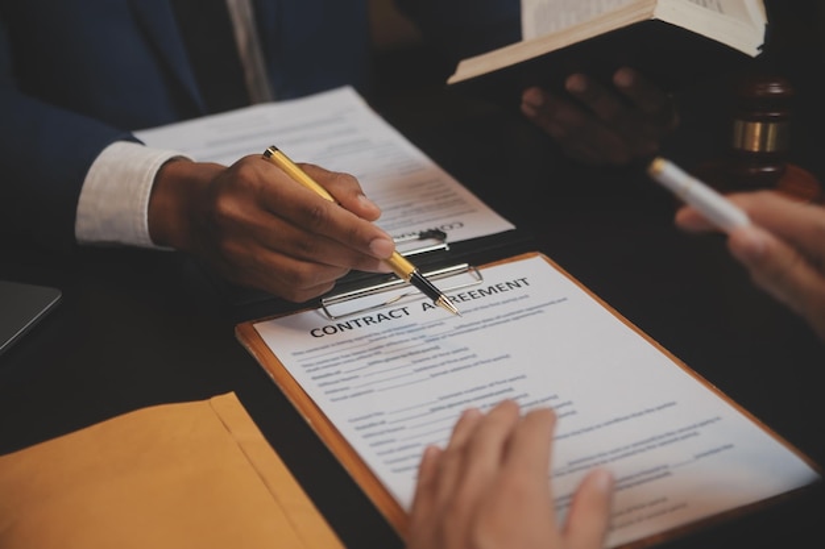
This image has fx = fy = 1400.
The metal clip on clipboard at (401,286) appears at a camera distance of 86.3cm.
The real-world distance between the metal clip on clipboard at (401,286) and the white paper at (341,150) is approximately 23.1cm.
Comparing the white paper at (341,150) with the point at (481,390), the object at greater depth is the white paper at (341,150).
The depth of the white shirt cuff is 94.1cm.
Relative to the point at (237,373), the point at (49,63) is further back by 37.9cm.
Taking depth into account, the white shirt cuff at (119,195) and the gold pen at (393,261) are 22.7cm apart.
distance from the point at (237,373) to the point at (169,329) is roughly 7.4cm
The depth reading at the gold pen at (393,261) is 82.0cm.
